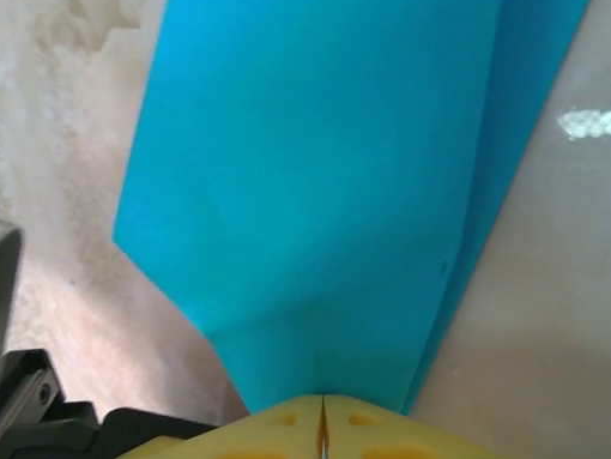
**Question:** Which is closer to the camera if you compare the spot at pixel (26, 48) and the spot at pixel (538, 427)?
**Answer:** That would be the spot at pixel (538, 427).

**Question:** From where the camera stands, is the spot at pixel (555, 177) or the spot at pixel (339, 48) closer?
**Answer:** It looks like the spot at pixel (555, 177) is nearer.

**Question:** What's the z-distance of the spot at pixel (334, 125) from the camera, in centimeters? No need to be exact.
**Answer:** The camera is 9cm from the spot at pixel (334, 125).

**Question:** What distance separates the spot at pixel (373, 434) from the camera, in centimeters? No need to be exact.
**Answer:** Roughly 7cm.

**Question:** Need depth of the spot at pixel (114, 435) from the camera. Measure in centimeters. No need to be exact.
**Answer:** Maybe 12cm.

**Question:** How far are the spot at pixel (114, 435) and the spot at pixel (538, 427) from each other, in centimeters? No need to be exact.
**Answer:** Roughly 10cm.

